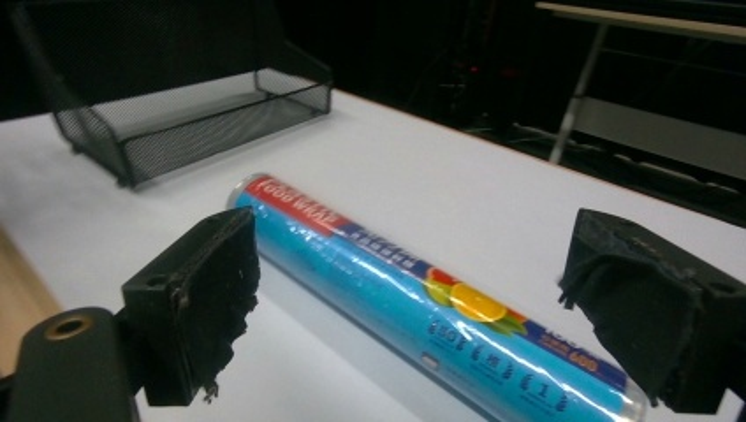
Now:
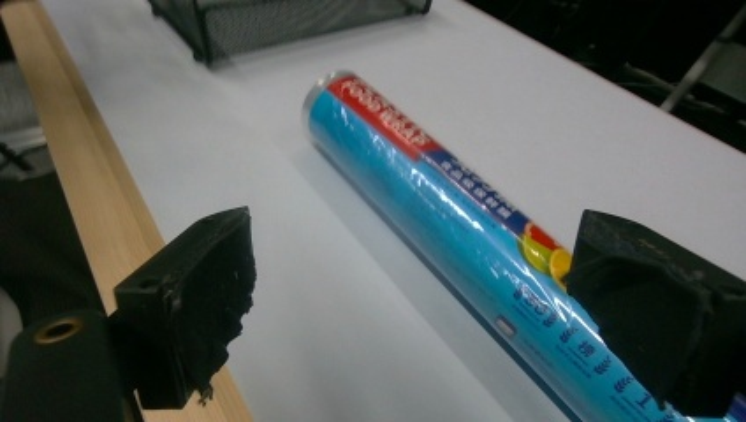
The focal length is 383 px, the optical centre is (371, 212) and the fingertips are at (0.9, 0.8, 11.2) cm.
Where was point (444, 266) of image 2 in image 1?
[370, 322]
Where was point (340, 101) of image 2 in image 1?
[257, 198]
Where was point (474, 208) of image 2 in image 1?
[383, 265]
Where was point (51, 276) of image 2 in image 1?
out of view
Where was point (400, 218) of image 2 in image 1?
[326, 290]
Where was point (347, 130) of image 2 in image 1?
[266, 222]
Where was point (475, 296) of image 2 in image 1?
[401, 341]
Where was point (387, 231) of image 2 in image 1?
[320, 304]
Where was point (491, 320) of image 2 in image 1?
[418, 359]
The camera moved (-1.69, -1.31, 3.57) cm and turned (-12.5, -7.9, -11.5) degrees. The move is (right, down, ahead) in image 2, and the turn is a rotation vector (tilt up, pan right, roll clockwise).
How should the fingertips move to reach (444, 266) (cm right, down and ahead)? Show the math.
In image 1: (370, 322)
Lens distortion: small
Corrected for the turn = (370, 322) rotated by (12.5, 7.9, 11.5) degrees = (409, 239)
Shift in x = 409 - 444 = -35 px
Pixels from centre = 409 - 371 = 38 px
Depth = (focal length * move right - pixels from centre * move ahead) / shift = (383 * (-1.69) - 38 * 3.57) / (-35) = (-647.27 - 135.66) / (-35) = -782.93 / (-35) = 22.4 cm
Right of the camera = (x - centre x) * depth / focal length = (444 - 371) * 22.4 / 383 = 4.3 cm
Down from the camera = (y - centre y) * depth / focal length = (266 - 212) * 22.4 / 383 = 3.2 cm
Offset = (right, down, depth) - fingertips = (4.3, 3.2, 22.4) - (0.9, 0.8, 11.2) = (3.4, 2.4, 11.2) cm
Is that point where the fingertips would close? no
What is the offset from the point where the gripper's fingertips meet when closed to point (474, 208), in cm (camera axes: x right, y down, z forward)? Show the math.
In image 1: (383, 265)
Lens distortion: small
Corrected for the turn = (383, 265) rotated by (12.5, 7.9, 11.5) degrees = (433, 188)
Shift in x = 433 - 474 = -41 px
Pixels from centre = 433 - 371 = 62 px
Depth = (focal length * move right - pixels from centre * move ahead) / shift = (383 * (-1.69) - 62 * 3.57) / (-41) = (-647.27 - 221.34) / (-41) = -868.61 / (-41) = 21.2 cm
Right of the camera = (x - centre x) * depth / focal length = (474 - 371) * 21.2 / 383 = 5.7 cm
Down from the camera = (y - centre y) * depth / focal length = (208 - 212) * 21.2 / 383 = -0.2 cm
Offset = (right, down, depth) - fingertips = (5.7, -0.2, 21.2) - (0.9, 0.8, 11.2) = (4.8, -1.0, 10.0) cm
Is that point where the fingertips would close? no
